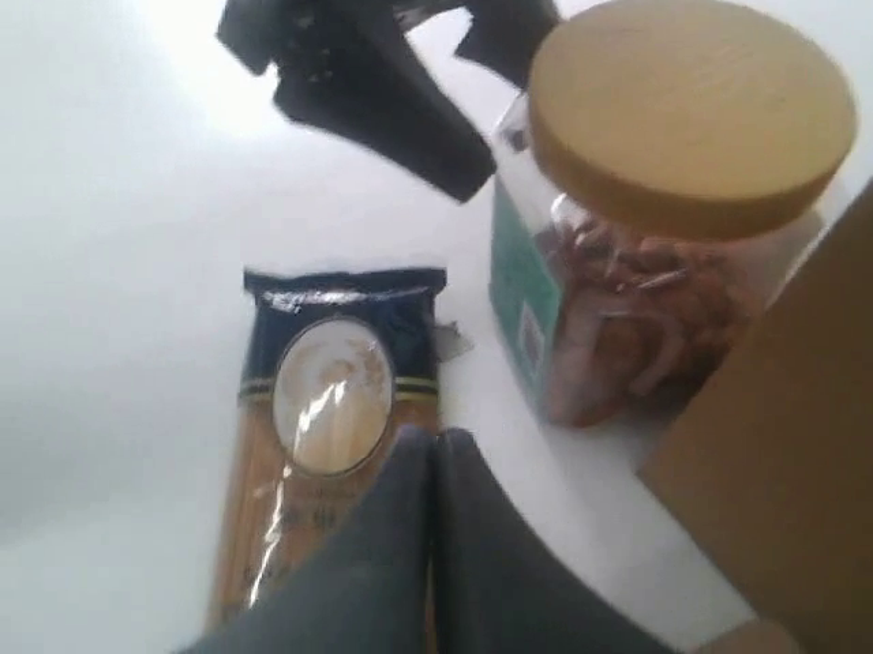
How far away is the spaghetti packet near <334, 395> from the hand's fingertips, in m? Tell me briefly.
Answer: The spaghetti packet near <334, 395> sits 0.170m from the gripper's fingertips.
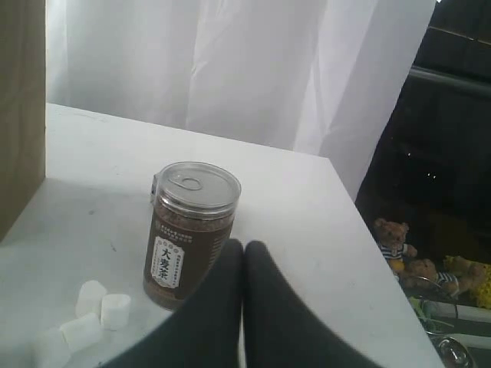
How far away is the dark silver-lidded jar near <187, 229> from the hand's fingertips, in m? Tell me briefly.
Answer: The dark silver-lidded jar near <187, 229> sits 0.200m from the gripper's fingertips.
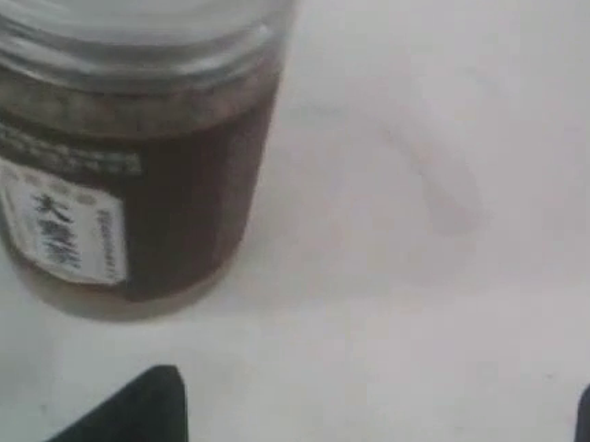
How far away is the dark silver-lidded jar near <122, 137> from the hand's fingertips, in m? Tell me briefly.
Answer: The dark silver-lidded jar near <122, 137> sits 0.076m from the gripper's fingertips.
